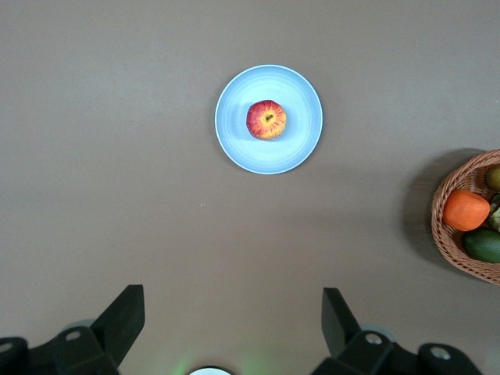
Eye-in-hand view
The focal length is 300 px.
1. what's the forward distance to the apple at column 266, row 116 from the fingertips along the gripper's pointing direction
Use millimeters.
370 mm along the approach axis.
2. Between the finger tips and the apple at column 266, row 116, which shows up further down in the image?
In the image, the finger tips appear further down.
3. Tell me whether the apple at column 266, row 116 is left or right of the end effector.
Easy: right.
